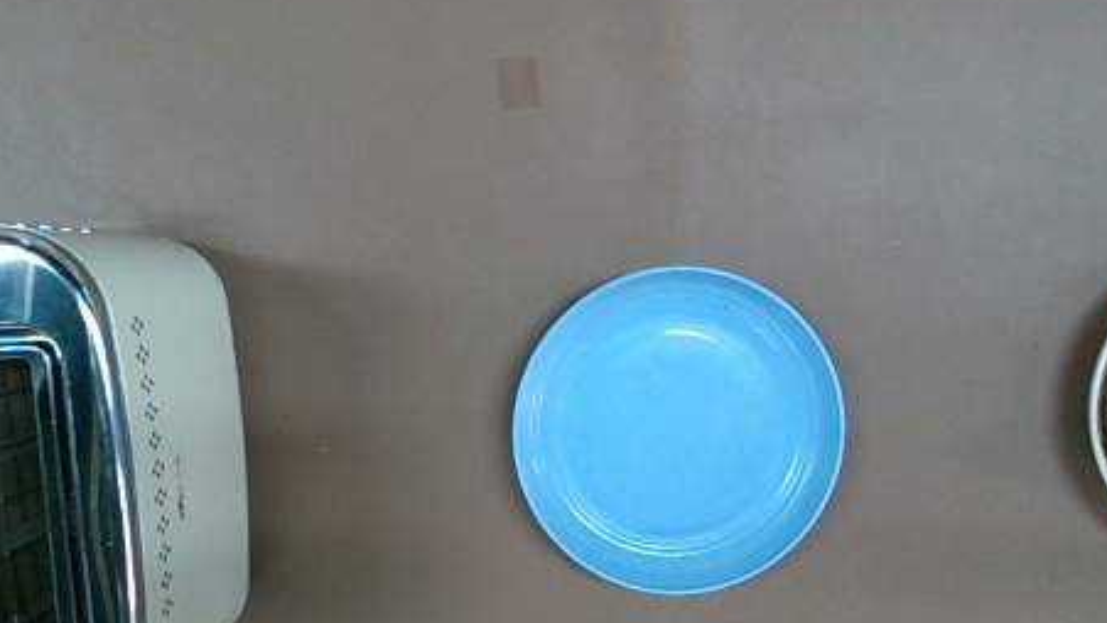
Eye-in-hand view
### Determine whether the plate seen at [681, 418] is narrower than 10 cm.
no

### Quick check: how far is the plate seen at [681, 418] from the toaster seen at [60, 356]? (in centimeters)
approx. 34.0 cm

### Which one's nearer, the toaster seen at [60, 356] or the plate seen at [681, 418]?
the toaster

